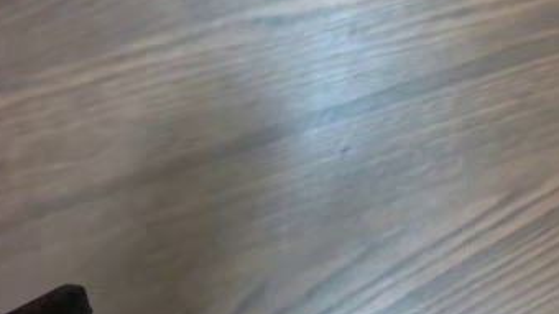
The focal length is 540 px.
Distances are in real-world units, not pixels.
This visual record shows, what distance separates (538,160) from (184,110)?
23.2 cm

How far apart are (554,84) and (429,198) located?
0.12m

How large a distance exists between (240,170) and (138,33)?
10.1 cm

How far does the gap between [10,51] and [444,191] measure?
275mm

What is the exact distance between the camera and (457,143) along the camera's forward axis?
33.8 cm

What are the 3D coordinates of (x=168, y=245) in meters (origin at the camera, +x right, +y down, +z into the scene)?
(-0.066, 0.053, 0.340)

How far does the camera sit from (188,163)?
336 millimetres

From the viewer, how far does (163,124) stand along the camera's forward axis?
33.4 centimetres

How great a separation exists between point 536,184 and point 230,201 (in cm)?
20.2

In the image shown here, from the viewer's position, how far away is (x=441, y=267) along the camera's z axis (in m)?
0.34

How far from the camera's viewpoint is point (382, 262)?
1.124ft

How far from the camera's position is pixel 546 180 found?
340 millimetres

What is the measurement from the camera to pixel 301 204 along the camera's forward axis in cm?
33.9

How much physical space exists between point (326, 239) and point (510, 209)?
0.410 ft

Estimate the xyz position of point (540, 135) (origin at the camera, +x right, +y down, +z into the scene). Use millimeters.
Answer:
(175, -14, 338)

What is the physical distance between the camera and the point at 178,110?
1.093ft

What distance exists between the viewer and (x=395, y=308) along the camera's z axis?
345 mm

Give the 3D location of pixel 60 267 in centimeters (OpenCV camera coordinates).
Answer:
(-12.7, 6.4, 33.9)
